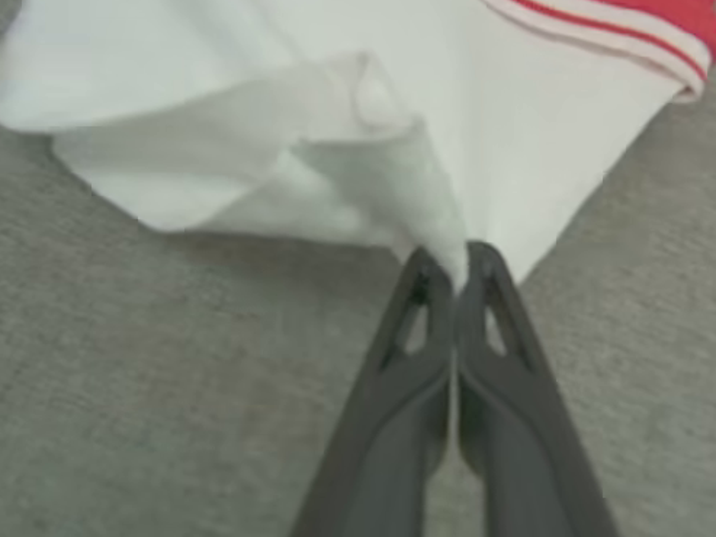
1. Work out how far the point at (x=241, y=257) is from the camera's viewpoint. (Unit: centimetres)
15.3 cm
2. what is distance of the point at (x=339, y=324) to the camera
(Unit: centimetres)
14.9 cm
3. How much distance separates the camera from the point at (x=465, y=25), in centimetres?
15.4 cm
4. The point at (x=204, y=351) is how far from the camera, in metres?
0.147 m
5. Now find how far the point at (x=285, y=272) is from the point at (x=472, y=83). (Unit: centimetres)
5.7 cm
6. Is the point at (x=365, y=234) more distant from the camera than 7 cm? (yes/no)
yes
